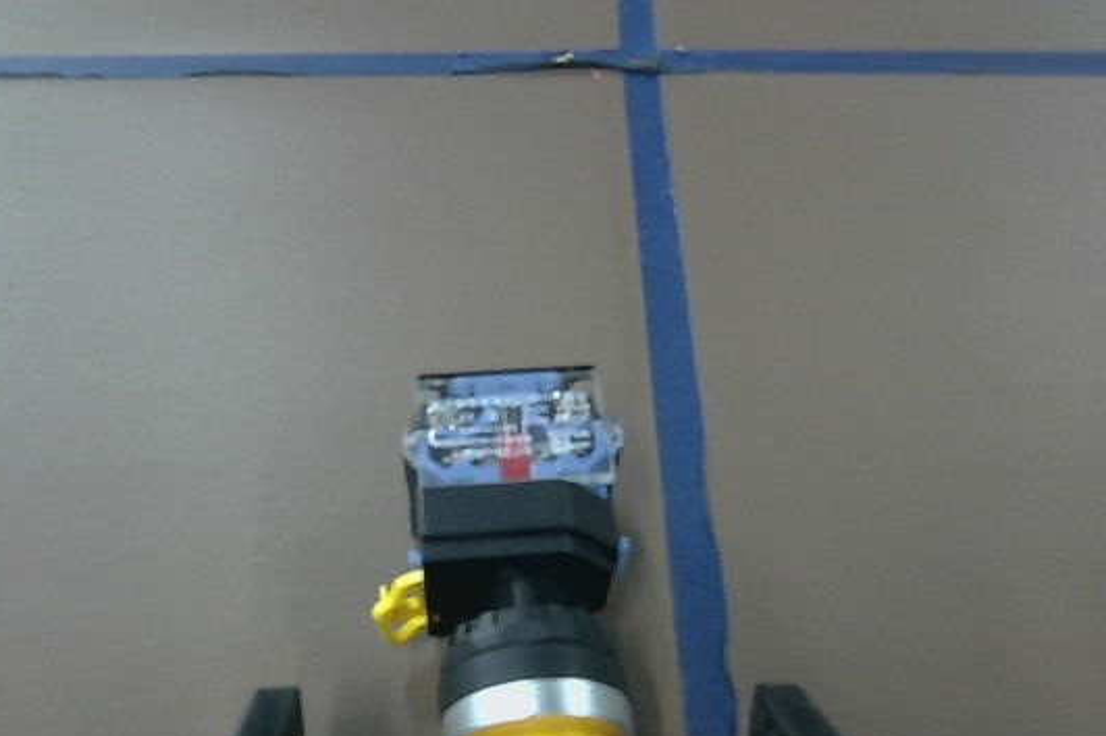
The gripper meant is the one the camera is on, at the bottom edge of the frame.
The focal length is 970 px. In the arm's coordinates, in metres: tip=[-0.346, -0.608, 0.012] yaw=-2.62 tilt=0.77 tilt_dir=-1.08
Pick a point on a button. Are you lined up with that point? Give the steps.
Button: at (520, 545)
Spot straight below the gripper: (527, 731)
Error right in the picture ≈ -0.001 m
Error up in the picture ≈ 0.022 m
Picture right, in the arm's axes = (cos(yaw), sin(yaw)) = (cos(-2.62), sin(-2.62)) = (-0.867, -0.498)
Picture up, in the arm's axes = (-sin(yaw), cos(yaw)) = (0.498, -0.867)
Move = error right · picture right + error up · picture up = -0.001 · (-0.867, -0.498) + 0.022 · (0.498, -0.867) = (0.012, -0.019) m
New position = tip + move = (-0.346, -0.608) + (0.012, -0.019) = (-0.334, -0.627) m
Distance to move = √(0.012² + (-0.019)²) = 0.022 m
Lined up (within 0.02 m)? 0.022 ≥ 0.02, so no
